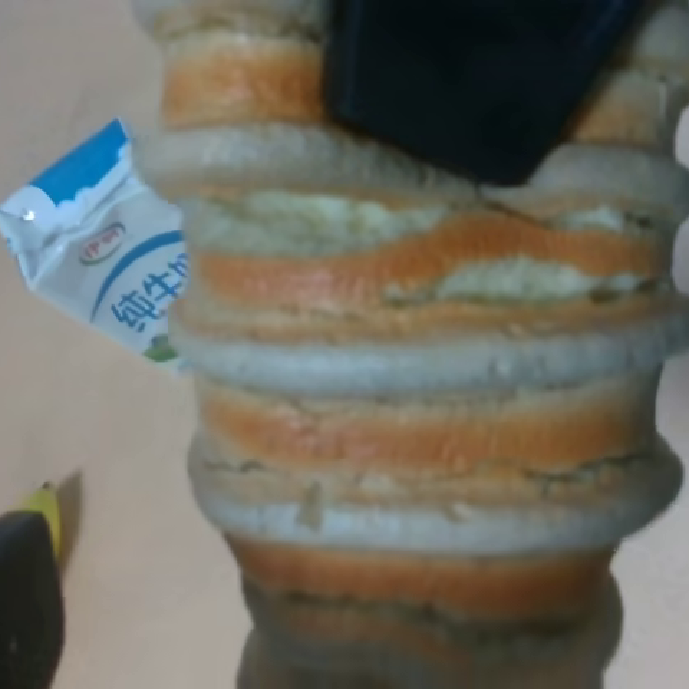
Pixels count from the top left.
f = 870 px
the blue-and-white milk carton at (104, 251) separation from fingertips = 26 cm.
